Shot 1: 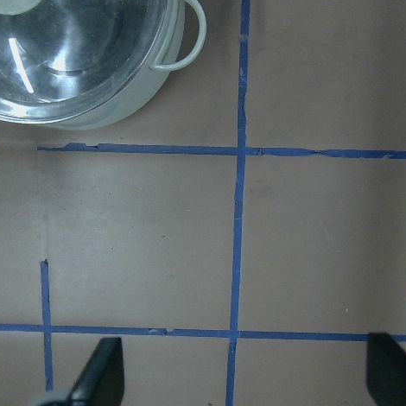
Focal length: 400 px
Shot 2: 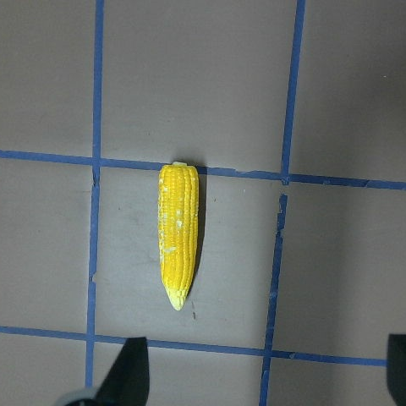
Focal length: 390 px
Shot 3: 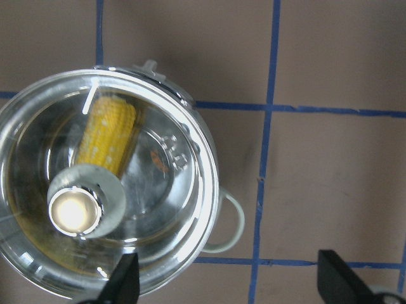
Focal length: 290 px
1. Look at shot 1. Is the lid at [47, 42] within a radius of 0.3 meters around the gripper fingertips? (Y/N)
N
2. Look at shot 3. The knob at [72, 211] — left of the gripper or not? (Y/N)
Y
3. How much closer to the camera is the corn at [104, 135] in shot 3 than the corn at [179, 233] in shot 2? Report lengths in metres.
0.155 meters
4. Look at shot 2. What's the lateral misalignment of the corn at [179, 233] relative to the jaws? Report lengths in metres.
left: 0.079 meters
